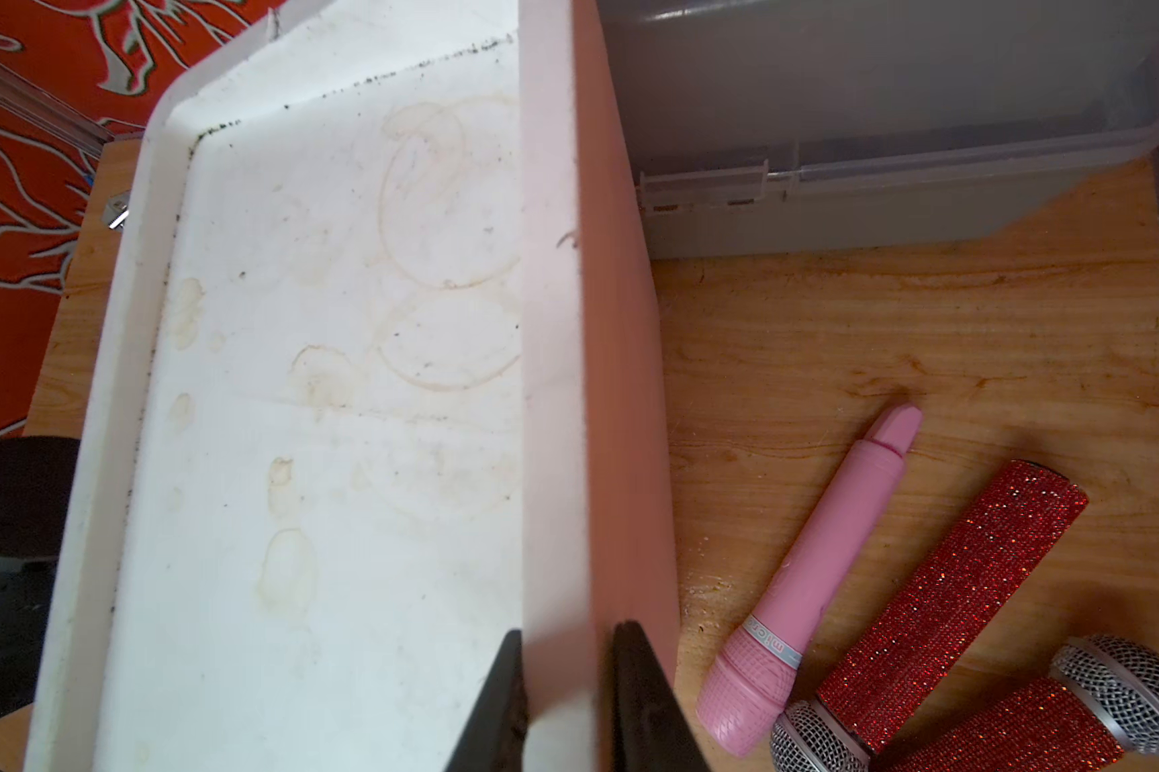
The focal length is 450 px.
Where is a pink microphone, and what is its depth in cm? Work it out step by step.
Pixel: (812, 592)
Endpoints: (719, 744), (889, 409)
Size in pixels = √((889 - 719)² + (744 - 409)²) = 376 px
Actual size ≈ 22.9 cm
Depth = focal length × actual size / size in pixels = 450 × 22.9 / 376 = 27.4 cm
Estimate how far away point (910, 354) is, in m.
0.32
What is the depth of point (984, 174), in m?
0.23
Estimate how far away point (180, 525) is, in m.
0.15
